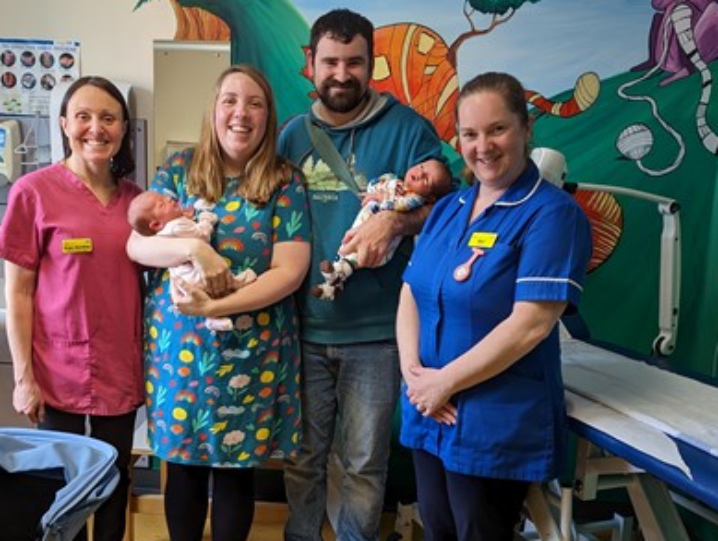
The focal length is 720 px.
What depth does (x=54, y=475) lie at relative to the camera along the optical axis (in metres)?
1.45

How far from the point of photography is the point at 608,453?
168cm

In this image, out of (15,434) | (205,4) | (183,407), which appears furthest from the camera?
(205,4)

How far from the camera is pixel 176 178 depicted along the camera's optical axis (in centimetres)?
183

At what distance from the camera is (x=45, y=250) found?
5.85 feet

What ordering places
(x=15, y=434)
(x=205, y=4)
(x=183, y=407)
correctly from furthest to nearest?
1. (x=205, y=4)
2. (x=183, y=407)
3. (x=15, y=434)

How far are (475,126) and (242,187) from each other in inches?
23.4

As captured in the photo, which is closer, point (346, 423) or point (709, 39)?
point (346, 423)

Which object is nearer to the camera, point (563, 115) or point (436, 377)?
point (436, 377)

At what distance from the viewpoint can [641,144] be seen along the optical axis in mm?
2783

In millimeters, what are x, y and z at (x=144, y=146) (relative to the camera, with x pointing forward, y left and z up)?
(2699, 814, 469)

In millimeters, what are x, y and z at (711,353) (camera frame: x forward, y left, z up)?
(2618, -1210, -293)

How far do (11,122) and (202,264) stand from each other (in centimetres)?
148

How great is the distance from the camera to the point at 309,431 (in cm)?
202

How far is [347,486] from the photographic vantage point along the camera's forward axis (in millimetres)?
2066

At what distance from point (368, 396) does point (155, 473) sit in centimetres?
127

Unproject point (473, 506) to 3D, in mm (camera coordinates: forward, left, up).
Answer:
(1586, -249, -520)

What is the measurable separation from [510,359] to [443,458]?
11.1 inches

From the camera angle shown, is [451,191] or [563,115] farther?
[563,115]

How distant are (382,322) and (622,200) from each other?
1.30m

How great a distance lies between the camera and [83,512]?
4.24 feet

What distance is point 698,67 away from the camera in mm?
2726

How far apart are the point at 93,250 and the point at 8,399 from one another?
4.61 feet
